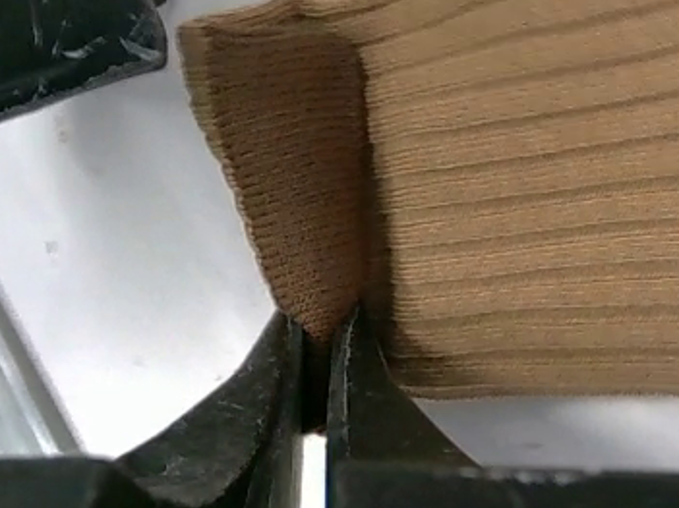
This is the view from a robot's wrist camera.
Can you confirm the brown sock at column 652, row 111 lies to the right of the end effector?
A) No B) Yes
B)

